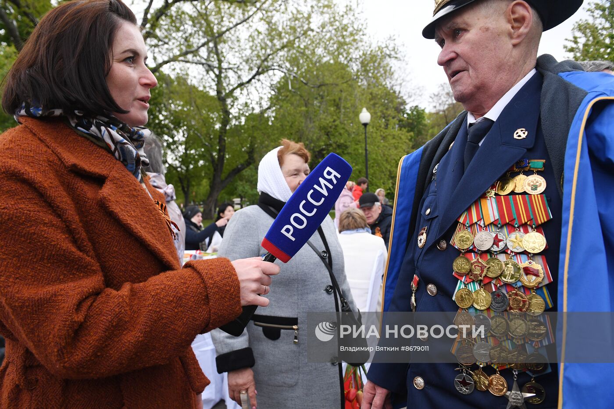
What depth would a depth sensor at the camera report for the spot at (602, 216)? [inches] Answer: roughly 28.0 inches
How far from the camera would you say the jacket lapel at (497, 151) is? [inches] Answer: roughly 32.1 inches
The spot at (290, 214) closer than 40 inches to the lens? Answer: yes
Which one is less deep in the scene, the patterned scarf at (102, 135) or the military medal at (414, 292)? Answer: the patterned scarf
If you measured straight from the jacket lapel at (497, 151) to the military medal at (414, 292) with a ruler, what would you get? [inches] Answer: roughly 10.8 inches
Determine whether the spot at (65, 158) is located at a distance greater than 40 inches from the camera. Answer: no
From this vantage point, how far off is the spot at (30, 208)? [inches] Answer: roughly 25.0 inches
